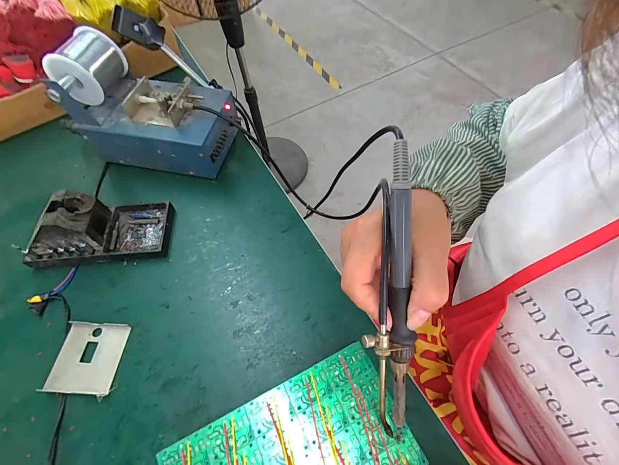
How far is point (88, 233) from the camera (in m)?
0.328
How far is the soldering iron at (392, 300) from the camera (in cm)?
20.5
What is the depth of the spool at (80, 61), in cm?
40.7
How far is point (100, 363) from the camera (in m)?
0.309
